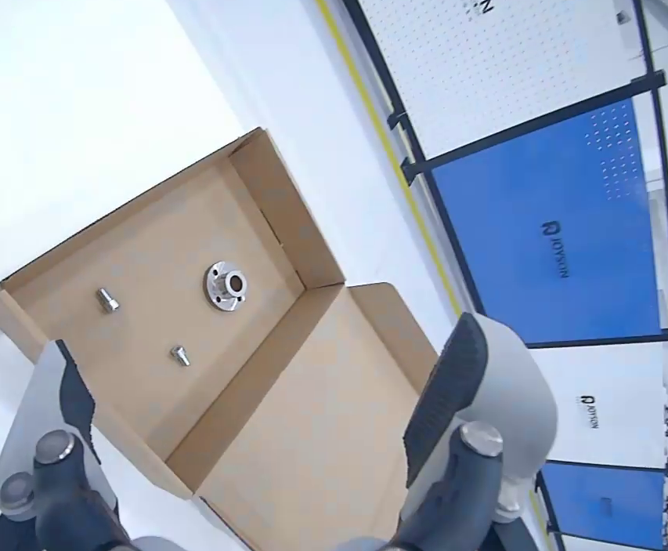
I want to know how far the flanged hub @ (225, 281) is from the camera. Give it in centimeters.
approximately 38.7 cm
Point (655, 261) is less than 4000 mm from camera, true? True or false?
true
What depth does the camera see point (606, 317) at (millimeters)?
approximately 2211 mm
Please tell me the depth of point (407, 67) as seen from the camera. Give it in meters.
approximately 1.771 m
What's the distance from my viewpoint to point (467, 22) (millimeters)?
approximately 1600 mm
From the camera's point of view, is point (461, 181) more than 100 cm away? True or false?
true
